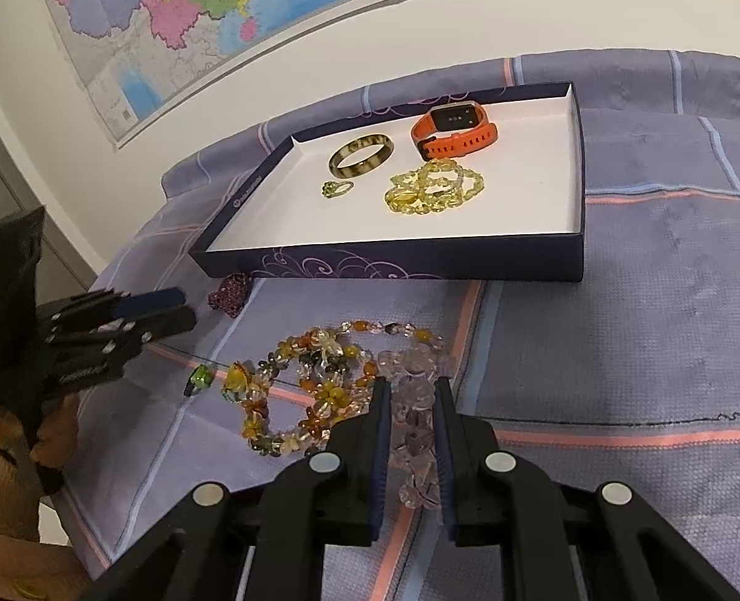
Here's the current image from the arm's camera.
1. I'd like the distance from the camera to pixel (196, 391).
approx. 23.0 cm
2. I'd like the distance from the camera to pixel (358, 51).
approx. 37.0 cm
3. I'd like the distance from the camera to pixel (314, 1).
approx. 33.2 cm
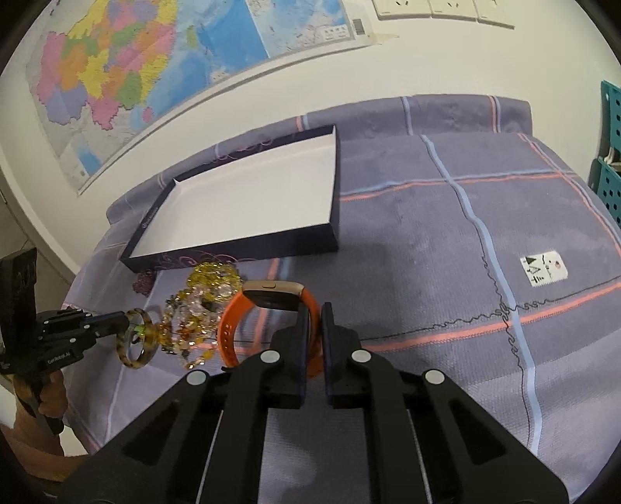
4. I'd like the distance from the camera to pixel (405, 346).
approx. 12.3 cm
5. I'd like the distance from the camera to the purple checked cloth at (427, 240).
approx. 16.6 cm
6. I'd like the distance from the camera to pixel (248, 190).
approx. 29.5 cm
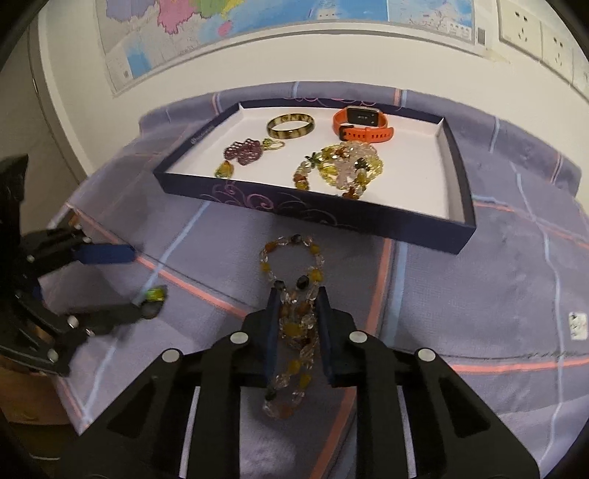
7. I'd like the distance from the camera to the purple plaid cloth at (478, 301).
approx. 10.8 cm
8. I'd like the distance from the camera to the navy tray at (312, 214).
approx. 16.2 cm
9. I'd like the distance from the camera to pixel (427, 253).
approx. 13.9 cm
